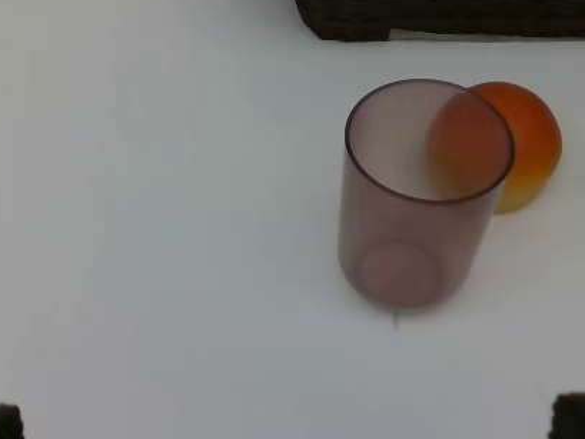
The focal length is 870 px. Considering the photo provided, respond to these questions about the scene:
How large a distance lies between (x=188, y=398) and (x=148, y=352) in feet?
0.102

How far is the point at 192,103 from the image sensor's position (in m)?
0.506

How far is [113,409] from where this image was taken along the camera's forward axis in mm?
399

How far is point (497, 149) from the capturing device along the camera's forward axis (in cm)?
37.2

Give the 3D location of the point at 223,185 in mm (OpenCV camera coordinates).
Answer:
(-38, -19, 474)

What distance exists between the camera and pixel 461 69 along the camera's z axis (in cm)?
52.6

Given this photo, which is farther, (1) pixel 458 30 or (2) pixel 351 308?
(1) pixel 458 30

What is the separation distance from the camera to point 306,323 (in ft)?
1.400

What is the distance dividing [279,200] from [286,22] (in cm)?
13.9

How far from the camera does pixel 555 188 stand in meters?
0.477

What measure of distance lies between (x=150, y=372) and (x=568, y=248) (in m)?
0.220

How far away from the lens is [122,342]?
41.9 centimetres

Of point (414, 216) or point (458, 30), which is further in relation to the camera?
point (458, 30)

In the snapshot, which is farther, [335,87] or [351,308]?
[335,87]

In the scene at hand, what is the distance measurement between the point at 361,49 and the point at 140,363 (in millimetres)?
240

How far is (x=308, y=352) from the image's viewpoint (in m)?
0.418

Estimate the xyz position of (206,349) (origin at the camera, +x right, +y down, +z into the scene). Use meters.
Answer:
(-0.041, 0.063, 0.417)
